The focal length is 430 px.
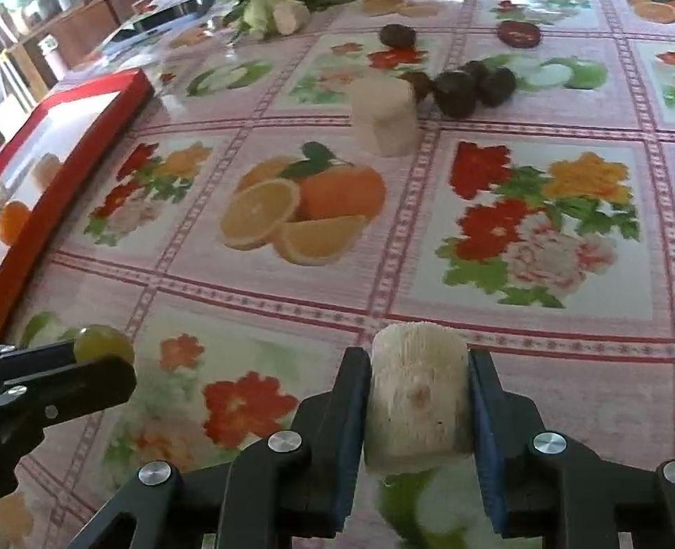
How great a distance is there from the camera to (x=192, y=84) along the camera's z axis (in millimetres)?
338

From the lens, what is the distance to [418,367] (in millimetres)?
102

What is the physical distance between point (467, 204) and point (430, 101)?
86 mm

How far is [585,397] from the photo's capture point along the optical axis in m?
0.128

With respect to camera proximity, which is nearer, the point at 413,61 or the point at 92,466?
the point at 92,466

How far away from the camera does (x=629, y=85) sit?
0.200 meters

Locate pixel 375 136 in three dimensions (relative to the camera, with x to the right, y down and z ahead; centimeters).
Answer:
(1.8, -7.0, 21.1)

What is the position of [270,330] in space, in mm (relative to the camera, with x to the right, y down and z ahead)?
(-29, 24, 182)

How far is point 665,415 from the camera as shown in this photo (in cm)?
11.1

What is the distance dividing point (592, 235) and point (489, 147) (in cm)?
7.4

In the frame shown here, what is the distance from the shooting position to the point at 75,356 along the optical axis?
150 mm

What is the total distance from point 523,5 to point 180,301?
0.341 m

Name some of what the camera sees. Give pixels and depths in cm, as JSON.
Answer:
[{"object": "pale chunk", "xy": [418, 399], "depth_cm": 9.7}]

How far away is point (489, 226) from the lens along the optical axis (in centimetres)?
17.9

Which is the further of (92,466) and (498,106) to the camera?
(498,106)

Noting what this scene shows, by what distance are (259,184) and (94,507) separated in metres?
0.188

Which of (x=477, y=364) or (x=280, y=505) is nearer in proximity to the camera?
(x=280, y=505)

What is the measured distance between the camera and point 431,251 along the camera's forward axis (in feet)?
0.593
